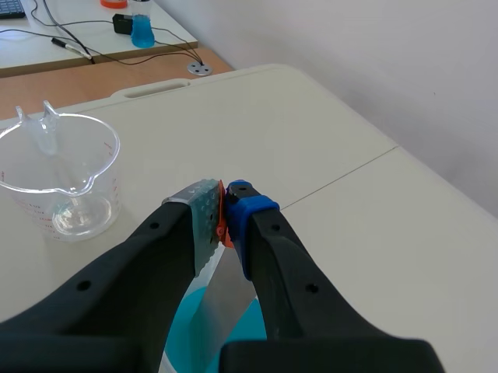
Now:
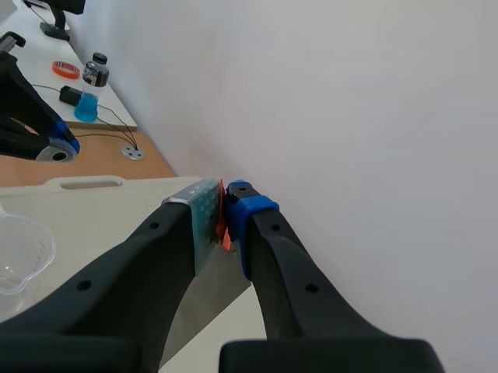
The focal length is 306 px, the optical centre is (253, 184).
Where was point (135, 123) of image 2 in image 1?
[194, 38]
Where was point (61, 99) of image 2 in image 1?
[116, 32]
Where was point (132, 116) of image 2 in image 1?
[189, 31]
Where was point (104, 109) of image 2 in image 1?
[160, 31]
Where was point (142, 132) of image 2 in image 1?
[205, 47]
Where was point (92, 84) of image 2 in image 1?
[139, 1]
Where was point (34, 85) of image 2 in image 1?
[88, 22]
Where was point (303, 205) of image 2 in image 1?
[415, 70]
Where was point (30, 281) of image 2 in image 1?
[98, 180]
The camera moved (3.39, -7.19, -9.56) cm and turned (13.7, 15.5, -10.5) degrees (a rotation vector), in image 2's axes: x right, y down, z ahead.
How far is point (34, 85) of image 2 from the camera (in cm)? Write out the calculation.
Same point in image 1: (88, 22)
Lens distortion: small
With the camera's turn undone = (88, 22) rotated by (-13.7, -15.5, 10.5) degrees = (20, 50)
Shift in y = 50 - 85 = -35 px
Pixels from centre = 50 - 184 = -134 px
Depth = (focal length * move down - pixels from centre * move ahead) / shift = (306 * (-7.19) - (-134) * (-9.56)) / (-35) = (-2200.14 - 1281.04) / (-35) = -3481.18 / (-35) = 99.5 cm
